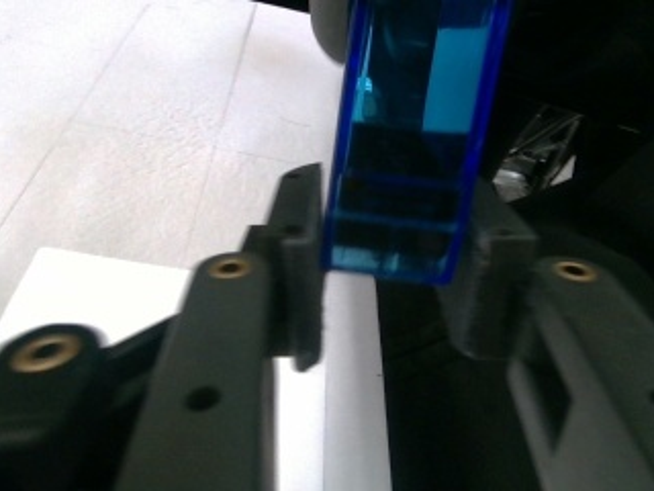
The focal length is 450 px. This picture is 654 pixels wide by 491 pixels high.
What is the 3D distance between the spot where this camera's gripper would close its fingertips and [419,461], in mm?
151

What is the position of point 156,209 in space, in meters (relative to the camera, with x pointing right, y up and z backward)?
(-0.099, 0.021, -0.262)

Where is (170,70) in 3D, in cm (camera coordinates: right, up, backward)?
(-12.3, 13.8, -35.4)

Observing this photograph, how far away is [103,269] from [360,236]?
17.2 centimetres

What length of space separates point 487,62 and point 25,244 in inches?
9.17

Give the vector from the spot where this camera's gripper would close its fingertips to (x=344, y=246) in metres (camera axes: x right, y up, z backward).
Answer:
(-0.005, -0.005, -0.003)

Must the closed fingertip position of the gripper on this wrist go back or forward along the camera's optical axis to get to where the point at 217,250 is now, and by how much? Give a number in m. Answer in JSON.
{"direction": "forward", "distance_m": 0.145}

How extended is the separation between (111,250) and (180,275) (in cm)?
3.8

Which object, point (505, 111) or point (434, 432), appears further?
point (505, 111)

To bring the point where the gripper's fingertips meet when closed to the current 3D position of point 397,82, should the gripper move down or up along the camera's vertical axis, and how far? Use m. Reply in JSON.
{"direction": "up", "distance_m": 0.031}

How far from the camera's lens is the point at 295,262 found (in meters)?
0.08

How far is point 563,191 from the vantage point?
13.93 inches

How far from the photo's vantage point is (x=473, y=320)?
94 millimetres

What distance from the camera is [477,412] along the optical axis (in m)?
0.22

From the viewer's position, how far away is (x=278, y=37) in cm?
43.1

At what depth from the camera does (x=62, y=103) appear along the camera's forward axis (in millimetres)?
302

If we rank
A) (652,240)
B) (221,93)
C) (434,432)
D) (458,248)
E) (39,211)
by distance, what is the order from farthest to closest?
1. (221,93)
2. (652,240)
3. (39,211)
4. (434,432)
5. (458,248)

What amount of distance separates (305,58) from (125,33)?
0.501 ft

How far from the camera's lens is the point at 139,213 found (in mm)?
257

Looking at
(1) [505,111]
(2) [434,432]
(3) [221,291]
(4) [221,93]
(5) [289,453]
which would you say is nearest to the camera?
(3) [221,291]

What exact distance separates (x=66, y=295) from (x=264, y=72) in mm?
251

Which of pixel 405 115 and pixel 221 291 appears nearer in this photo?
pixel 221 291

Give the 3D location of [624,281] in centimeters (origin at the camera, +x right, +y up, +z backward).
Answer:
(18.6, -2.2, -26.6)

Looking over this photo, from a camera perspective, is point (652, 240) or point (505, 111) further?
point (505, 111)

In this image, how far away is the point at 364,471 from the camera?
19.4 centimetres

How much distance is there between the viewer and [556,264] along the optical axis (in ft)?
0.27

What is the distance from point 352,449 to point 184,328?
161 mm
